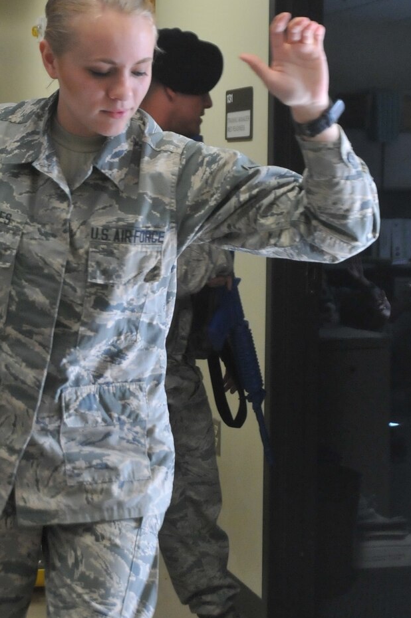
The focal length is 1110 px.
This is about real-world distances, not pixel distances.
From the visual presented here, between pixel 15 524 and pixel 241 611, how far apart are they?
6.74ft

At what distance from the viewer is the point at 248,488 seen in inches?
146

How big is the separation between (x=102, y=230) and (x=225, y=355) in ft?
4.43

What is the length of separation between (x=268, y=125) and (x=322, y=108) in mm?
1843

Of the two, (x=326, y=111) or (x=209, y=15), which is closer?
(x=326, y=111)

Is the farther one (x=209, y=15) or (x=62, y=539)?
(x=209, y=15)

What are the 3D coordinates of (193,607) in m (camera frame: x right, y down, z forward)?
(-0.03, 0.84, 3.18)

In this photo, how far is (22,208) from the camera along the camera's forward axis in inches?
71.1

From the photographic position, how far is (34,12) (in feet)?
22.0

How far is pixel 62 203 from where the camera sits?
1.80 m

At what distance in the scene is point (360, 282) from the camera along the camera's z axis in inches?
146

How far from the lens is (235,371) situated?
3111 mm

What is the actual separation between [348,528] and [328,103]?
2.32m

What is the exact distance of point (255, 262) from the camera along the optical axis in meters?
3.59

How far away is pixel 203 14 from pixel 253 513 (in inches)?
70.6

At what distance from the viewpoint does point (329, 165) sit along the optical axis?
1.69m

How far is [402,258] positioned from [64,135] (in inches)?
92.4

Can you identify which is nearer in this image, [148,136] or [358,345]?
[148,136]

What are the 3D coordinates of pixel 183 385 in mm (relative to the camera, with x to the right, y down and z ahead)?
(-60, 208, 3068)

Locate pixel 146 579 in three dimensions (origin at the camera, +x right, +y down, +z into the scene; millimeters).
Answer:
(-99, 451, 1878)

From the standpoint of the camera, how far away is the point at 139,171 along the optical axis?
1.84 meters
